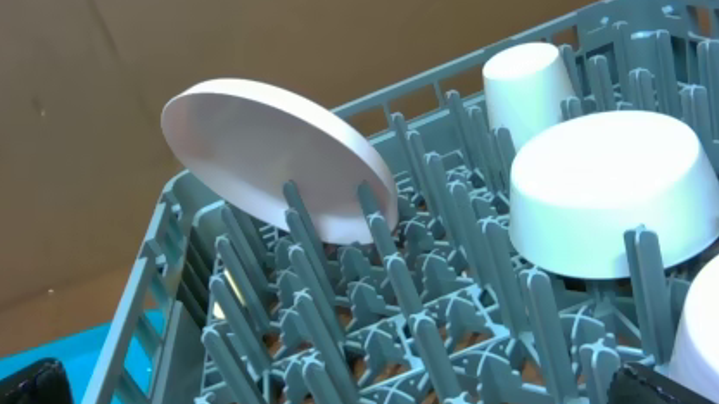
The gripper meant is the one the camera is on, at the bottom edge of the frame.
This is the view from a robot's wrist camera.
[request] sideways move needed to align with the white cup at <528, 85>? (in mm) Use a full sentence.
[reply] To line the gripper up with the white cup at <528, 85>, it needs to move 135 mm to the right.
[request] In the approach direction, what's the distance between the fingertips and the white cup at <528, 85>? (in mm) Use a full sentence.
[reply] In the gripper's forward direction, the gap from the tips to the white cup at <528, 85> measures 326 mm.
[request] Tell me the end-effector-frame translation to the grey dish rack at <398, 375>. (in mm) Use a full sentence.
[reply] You'd move 35 mm to the right, 170 mm down and 185 mm forward.
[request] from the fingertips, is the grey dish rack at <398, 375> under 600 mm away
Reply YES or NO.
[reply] YES.
